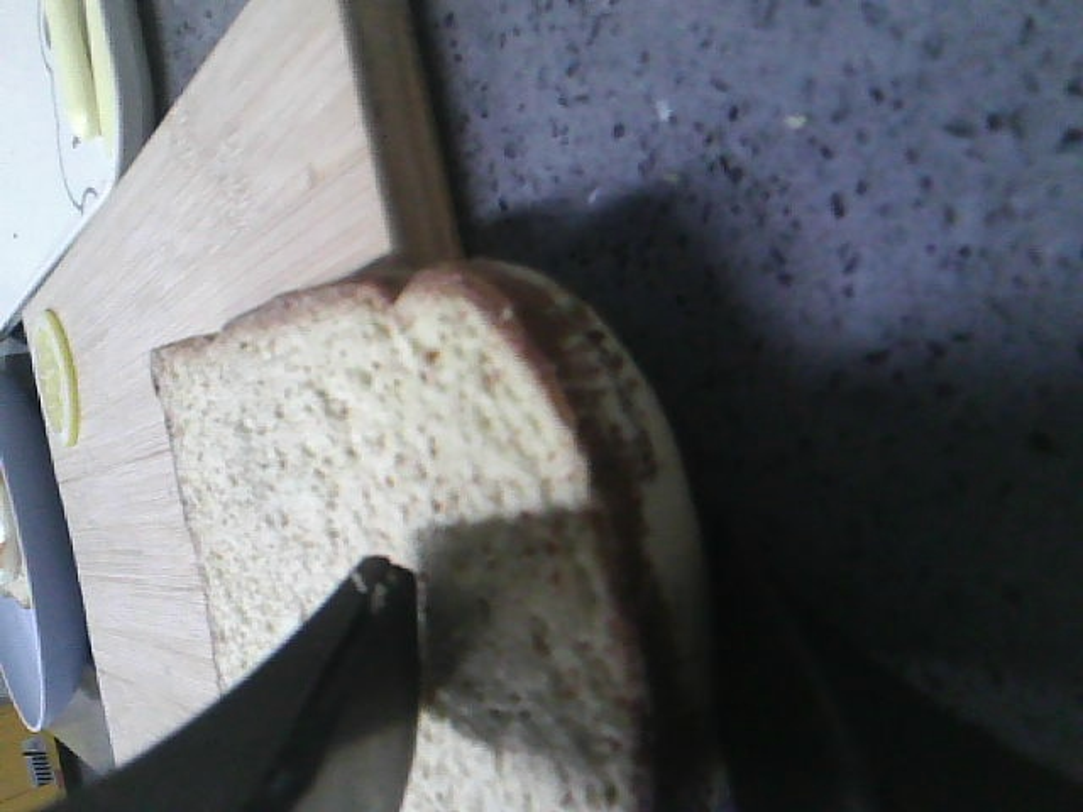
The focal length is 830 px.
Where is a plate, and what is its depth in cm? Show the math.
Location: (43, 638)
Edges: (44, 435), (44, 726)
Size in the image = 726 - 435 = 291 px
Physical size: about 16.3 cm
Depth = focal length * physical size / size in the image = 830 * 16.3 / 291 = 46.5 cm
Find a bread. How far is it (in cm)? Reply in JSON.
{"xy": [449, 422], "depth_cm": 11.8}
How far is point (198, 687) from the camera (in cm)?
27.3
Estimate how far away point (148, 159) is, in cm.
23.9
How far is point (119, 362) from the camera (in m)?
0.287
